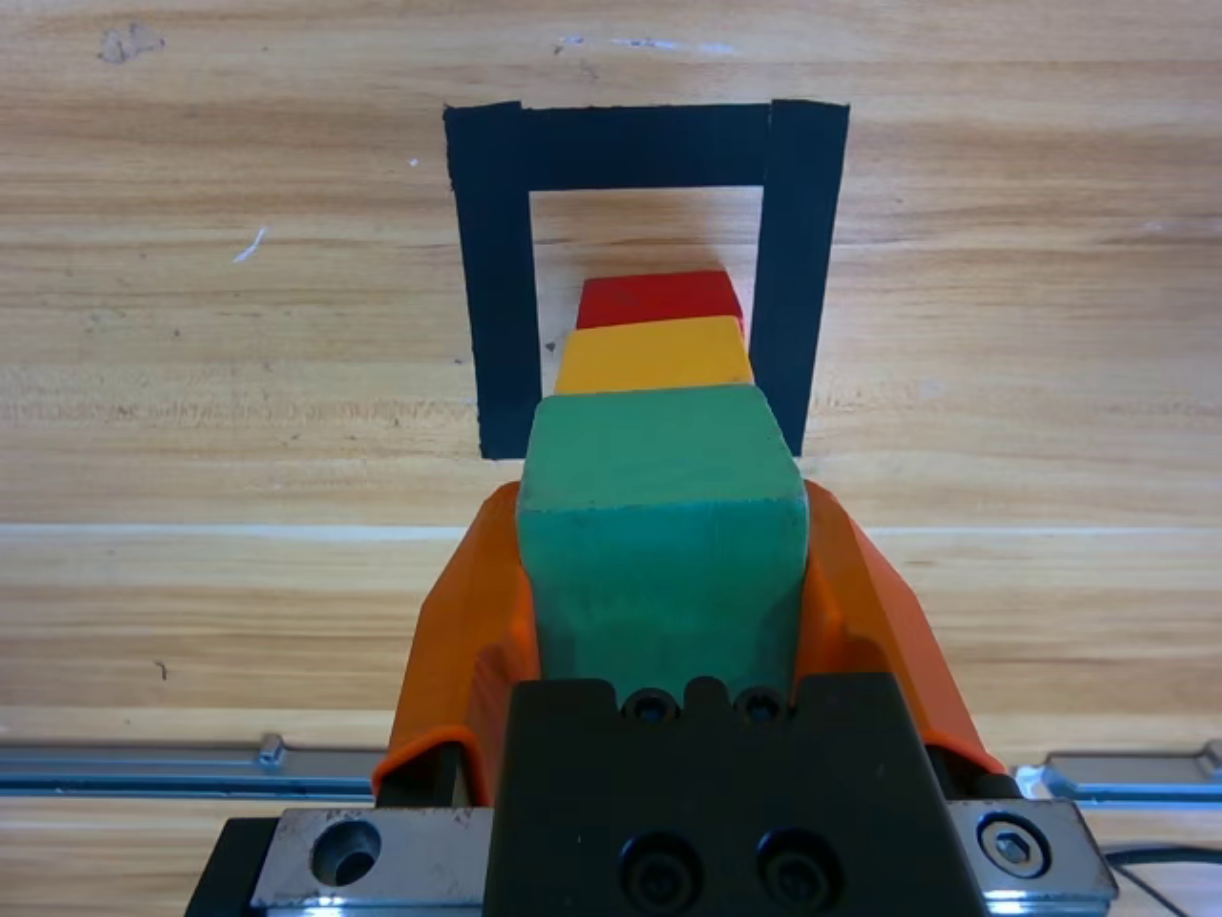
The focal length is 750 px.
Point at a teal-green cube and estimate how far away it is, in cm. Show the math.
Pixel: (663, 516)
Endpoints: (521, 554), (807, 536)
Span in the image = √((807 − 521)² + (554 − 536)²) = 287 px
Actual span ≈ 4.1 cm
Distance = focal length × actual span ÷ span in the image = 750 × 4.1 ÷ 287 = 10.7 cm
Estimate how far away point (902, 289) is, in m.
0.21
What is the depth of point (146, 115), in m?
0.19
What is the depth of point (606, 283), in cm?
20.6
